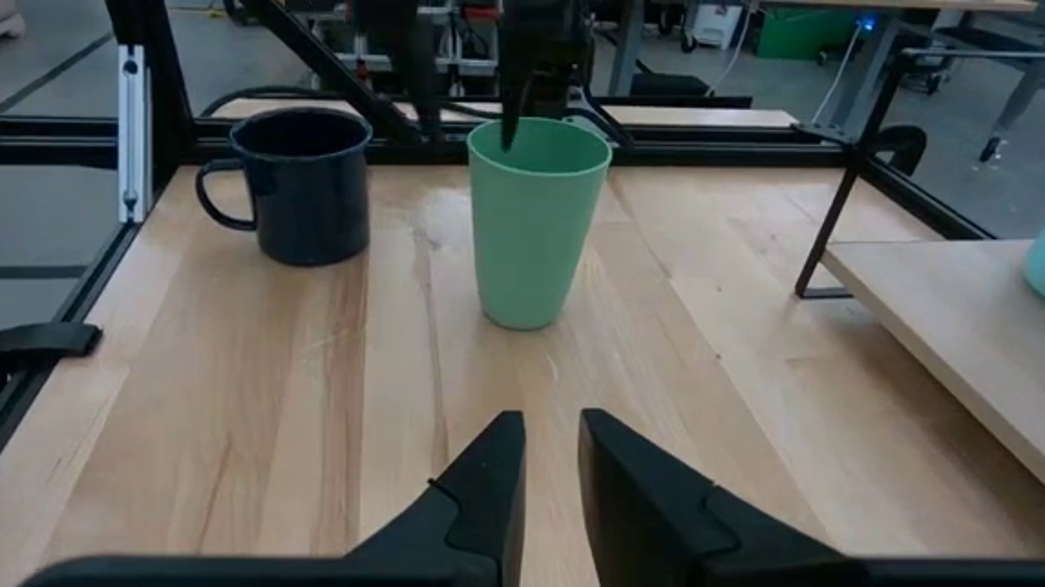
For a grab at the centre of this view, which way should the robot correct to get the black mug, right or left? Left
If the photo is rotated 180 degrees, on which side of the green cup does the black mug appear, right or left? Right
